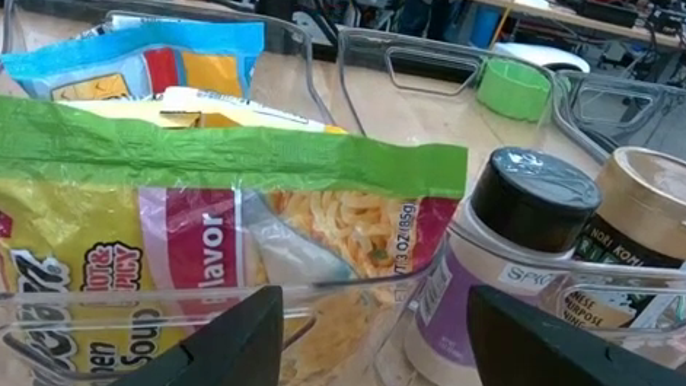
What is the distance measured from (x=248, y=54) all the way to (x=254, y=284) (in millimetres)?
148

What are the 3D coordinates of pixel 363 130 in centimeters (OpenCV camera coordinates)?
(1.9, -6.0, 46.4)

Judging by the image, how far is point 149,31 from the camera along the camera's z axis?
23.4 centimetres

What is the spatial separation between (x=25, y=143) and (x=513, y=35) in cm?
334.6

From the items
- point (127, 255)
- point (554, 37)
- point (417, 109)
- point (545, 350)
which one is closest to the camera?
point (545, 350)

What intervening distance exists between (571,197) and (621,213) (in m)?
0.051

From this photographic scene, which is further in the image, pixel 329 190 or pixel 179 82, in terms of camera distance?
pixel 179 82

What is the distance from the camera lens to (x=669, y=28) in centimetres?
236.4

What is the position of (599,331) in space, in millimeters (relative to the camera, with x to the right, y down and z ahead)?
(126, 68, 230)

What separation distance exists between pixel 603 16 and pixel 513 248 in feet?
8.389

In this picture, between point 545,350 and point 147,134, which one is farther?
point 147,134

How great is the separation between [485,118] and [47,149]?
1.763ft

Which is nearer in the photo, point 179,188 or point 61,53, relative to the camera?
point 179,188

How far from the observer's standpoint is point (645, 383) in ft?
0.199

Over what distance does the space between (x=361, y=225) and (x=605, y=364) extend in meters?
0.076

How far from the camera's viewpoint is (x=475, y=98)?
62.8 cm

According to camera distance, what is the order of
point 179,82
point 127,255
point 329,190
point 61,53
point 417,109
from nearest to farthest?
1. point 127,255
2. point 329,190
3. point 61,53
4. point 179,82
5. point 417,109

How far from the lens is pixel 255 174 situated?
11.3cm

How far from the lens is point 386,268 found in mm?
137

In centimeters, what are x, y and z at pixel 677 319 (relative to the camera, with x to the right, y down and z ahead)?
(14.1, 5.3, 19.7)

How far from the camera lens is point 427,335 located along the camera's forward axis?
22.1 centimetres

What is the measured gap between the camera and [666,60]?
2590mm

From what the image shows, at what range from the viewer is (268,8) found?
591mm
